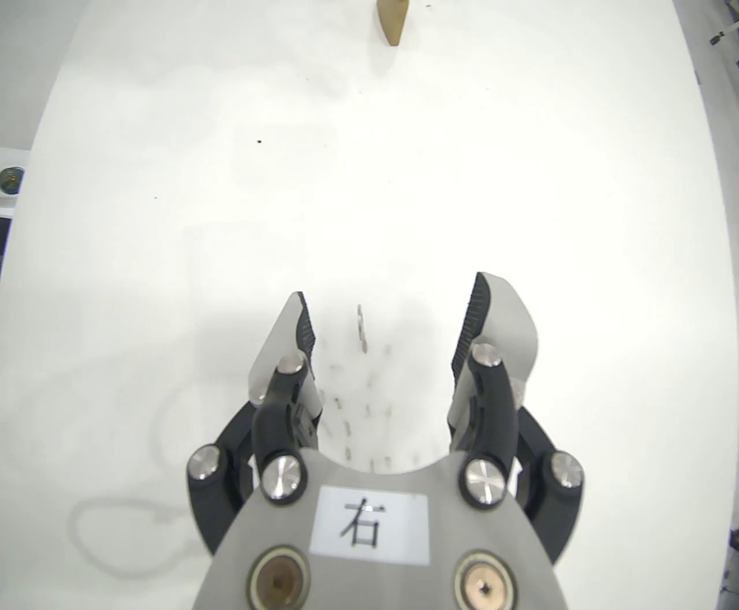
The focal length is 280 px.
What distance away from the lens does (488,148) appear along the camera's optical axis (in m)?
0.20

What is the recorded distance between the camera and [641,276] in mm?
215

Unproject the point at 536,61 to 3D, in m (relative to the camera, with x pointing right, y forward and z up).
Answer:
(0.137, 0.224, 0.197)

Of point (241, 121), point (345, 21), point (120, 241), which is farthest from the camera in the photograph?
point (345, 21)

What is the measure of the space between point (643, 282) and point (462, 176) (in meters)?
0.17

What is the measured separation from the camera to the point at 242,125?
6.78 inches

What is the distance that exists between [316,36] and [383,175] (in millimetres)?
121

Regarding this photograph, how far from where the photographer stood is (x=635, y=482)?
0.625ft

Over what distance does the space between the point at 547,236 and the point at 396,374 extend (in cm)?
15.0

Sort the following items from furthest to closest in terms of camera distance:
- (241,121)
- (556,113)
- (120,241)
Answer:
(556,113) → (241,121) → (120,241)

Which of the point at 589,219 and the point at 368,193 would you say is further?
the point at 589,219

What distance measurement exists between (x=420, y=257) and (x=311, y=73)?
152mm

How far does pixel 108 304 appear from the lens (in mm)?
145

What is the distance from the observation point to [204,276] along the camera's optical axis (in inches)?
6.14

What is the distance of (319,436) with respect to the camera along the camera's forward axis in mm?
153

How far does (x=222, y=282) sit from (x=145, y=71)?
0.519 feet

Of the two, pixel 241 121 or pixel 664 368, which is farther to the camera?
pixel 664 368

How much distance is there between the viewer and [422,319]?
6.83 inches

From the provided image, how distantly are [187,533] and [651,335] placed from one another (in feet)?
1.14

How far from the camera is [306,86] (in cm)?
18.4

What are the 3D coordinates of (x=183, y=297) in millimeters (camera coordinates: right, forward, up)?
(-112, 152, -4)

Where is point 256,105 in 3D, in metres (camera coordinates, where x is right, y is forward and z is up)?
(-0.081, 0.176, 0.123)

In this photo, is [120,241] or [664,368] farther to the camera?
[664,368]
